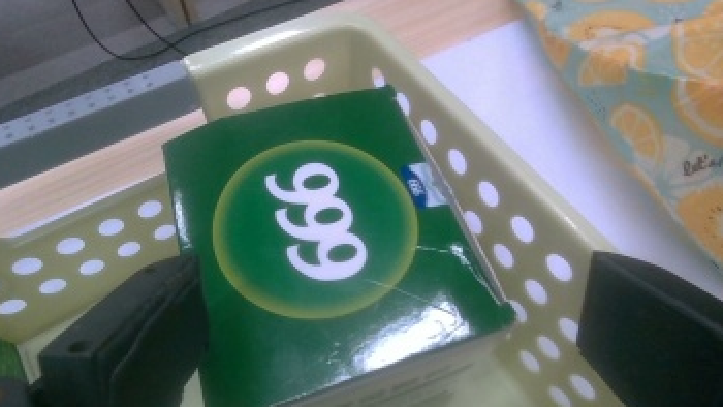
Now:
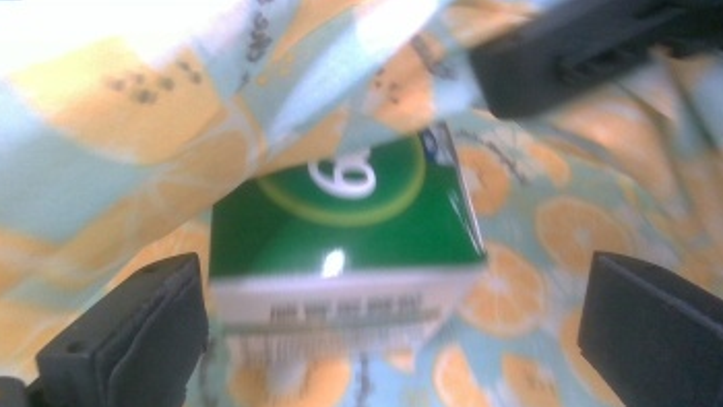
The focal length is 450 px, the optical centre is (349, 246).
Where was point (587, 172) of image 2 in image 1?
out of view
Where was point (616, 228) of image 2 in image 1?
out of view
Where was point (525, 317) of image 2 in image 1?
out of view
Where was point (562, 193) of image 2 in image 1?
out of view
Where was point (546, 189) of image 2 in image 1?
out of view
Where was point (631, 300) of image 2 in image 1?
on the gripper
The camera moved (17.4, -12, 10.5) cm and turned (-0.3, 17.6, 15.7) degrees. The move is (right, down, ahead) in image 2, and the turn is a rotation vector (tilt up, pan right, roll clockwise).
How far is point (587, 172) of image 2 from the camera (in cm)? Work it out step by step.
Same point in image 1: out of view, so can't triangulate
Estimated depth ≈ 25.1 cm
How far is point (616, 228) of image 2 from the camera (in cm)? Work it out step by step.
Same point in image 1: out of view, so can't triangulate
Estimated depth ≈ 23.2 cm
